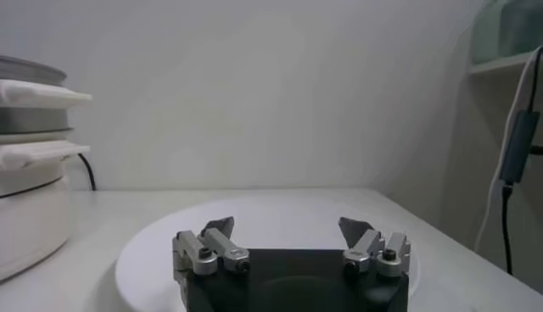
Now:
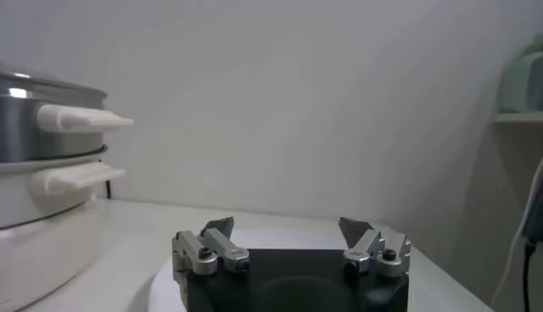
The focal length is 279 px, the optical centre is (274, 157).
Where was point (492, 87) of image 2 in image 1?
[465, 39]
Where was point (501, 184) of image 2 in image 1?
[482, 136]
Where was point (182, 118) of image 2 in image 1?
[157, 101]
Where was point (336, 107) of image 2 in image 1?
[310, 75]
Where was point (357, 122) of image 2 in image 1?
[332, 88]
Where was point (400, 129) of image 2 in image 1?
[376, 91]
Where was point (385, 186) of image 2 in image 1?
[367, 150]
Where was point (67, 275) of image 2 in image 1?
[42, 252]
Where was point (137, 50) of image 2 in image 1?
[102, 37]
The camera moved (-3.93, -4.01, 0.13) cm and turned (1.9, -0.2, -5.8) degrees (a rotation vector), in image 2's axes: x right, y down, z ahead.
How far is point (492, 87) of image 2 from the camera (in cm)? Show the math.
Match in image 1: (465, 39)
Lens distortion: small
With the camera's turn undone = (465, 39) rotated by (-1.9, 0.2, 5.8) degrees = (474, 69)
Parallax in x = 474 - 492 = -18 px
Pixels from centre = 474 - 274 = 200 px
Depth = (focal length · move right - pixels from centre · move ahead) / parallax = (279 · (-3.93) - 200 · 0.13) / (-18) = (-1096.47 - 26) / (-18) = -1122.47 / (-18) = 62.4 cm
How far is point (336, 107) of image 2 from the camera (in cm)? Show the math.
Match in image 1: (310, 75)
Lens distortion: small
With the camera's turn undone = (310, 75) rotated by (-1.9, 0.2, 5.8) degrees = (318, 89)
Parallax in x = 318 - 336 = -18 px
Pixels from centre = 318 - 274 = 44 px
Depth = (focal length · move right - pixels from centre · move ahead) / parallax = (279 · (-3.93) - 44 · 0.13) / (-18) = (-1096.47 - 5.72) / (-18) = -1102.19 / (-18) = 61.2 cm
